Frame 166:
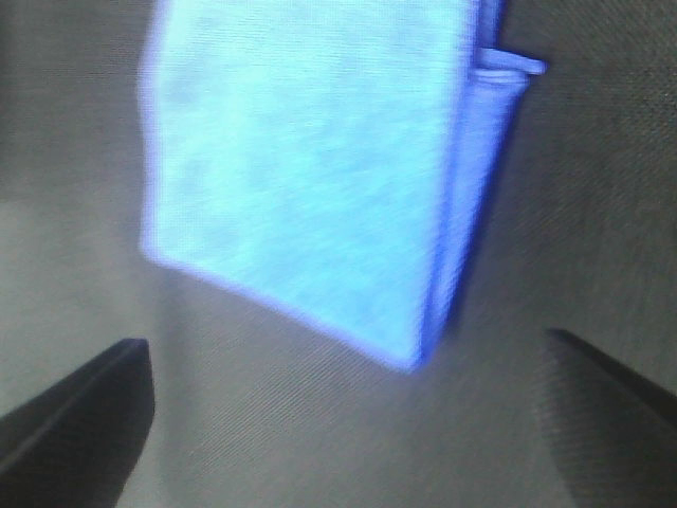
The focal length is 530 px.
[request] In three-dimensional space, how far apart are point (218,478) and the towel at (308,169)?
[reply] 20.1 cm
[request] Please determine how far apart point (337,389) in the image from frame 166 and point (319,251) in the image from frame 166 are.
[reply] 7.6 cm
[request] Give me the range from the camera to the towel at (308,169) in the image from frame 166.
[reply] 23.4 cm
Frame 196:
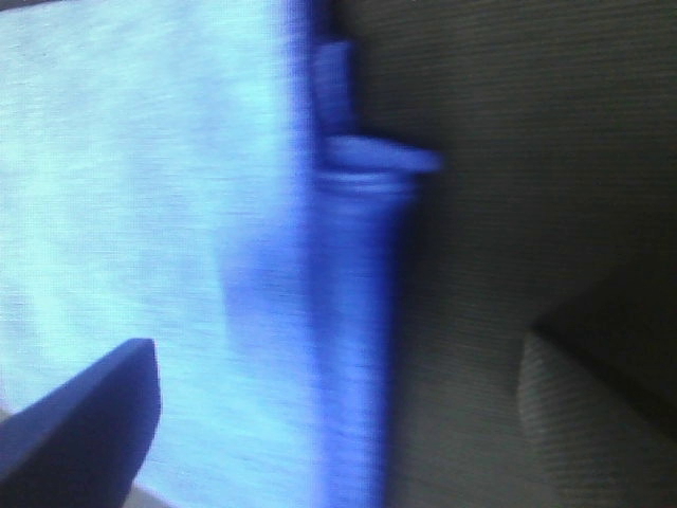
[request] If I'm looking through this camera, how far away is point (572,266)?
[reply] 11.0 cm
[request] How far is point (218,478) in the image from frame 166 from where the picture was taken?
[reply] 31.7 cm
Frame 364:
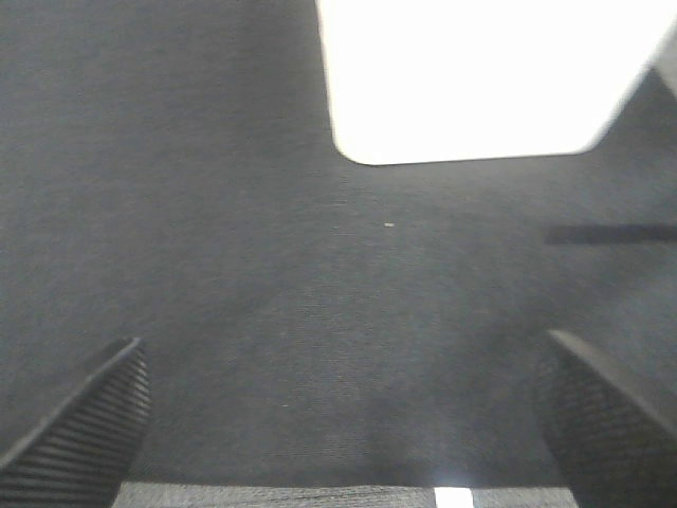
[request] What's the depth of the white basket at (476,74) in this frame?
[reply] 37.3 cm
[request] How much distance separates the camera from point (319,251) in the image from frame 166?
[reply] 23.6 cm
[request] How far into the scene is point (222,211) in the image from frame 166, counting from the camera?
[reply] 26.4 cm
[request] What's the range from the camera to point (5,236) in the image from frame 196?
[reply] 19.0 cm
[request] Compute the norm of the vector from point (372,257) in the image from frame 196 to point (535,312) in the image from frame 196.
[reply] 3.8 cm
